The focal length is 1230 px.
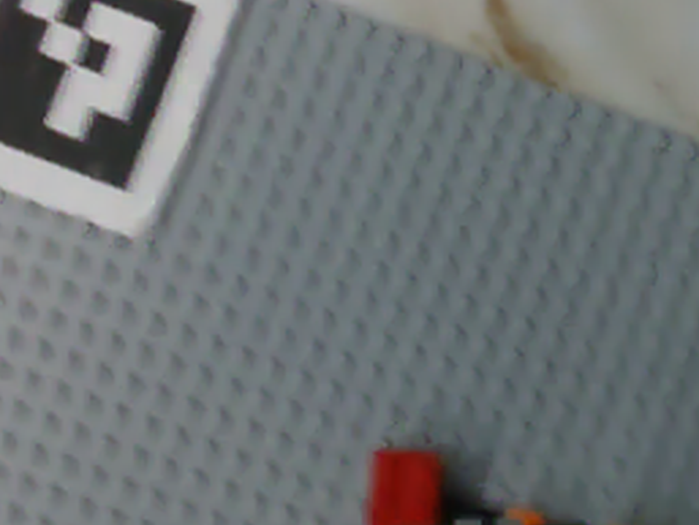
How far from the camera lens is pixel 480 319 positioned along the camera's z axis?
303 millimetres

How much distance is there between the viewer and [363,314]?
0.308 m

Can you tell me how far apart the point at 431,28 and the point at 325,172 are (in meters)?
0.045

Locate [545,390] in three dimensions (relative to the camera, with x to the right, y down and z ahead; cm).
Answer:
(4.8, 3.1, 29.9)

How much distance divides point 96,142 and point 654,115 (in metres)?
0.140

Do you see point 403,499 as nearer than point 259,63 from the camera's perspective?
Yes

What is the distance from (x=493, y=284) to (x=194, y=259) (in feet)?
0.246

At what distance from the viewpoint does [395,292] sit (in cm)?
30.7

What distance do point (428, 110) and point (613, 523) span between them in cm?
11.1

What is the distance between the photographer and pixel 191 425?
1.030ft

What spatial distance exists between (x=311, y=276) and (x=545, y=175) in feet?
0.208

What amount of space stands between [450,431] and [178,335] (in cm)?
7.1

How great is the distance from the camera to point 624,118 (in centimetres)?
29.9

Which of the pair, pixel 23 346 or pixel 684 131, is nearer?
pixel 684 131

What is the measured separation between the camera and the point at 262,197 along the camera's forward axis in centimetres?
31.3

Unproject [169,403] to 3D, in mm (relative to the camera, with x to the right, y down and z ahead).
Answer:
(-44, 35, 315)

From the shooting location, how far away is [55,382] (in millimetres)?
319

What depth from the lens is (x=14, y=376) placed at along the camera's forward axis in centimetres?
32.2

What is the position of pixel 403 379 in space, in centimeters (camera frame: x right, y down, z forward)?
(1.3, 2.9, 30.4)

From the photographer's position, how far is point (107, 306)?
1.045ft

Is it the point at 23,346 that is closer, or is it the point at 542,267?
the point at 542,267
